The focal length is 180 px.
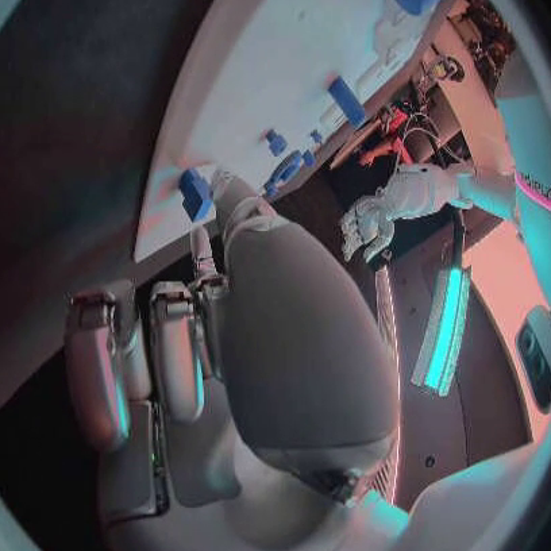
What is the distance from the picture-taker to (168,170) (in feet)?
0.294

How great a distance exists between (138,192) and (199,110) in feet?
0.207

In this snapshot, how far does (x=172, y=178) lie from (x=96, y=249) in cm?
7.2

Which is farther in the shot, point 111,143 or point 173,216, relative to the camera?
point 173,216

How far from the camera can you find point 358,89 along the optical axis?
18.7 centimetres

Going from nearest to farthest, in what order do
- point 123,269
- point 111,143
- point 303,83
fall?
point 111,143
point 303,83
point 123,269

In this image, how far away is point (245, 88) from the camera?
2.64 inches

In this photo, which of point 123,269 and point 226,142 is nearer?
point 226,142

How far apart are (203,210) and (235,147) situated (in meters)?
0.042

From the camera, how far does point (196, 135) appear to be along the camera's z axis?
72mm

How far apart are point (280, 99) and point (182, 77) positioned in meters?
0.064

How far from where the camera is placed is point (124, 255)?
0.128 meters

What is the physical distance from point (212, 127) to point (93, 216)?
81 millimetres

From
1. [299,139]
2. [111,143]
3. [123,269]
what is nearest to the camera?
[111,143]

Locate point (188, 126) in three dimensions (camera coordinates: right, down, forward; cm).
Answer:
(-3.9, -5.5, 6.6)

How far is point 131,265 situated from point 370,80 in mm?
359

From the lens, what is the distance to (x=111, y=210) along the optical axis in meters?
0.079

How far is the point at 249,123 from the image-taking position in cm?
9.6

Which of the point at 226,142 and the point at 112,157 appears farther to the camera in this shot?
the point at 226,142

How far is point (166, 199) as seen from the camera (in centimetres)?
11.3

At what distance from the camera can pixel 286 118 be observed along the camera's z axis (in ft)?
0.416

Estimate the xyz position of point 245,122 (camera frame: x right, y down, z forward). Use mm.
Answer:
(-16, -72, 92)

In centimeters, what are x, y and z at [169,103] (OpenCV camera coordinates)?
(-4.7, -6.4, 6.0)
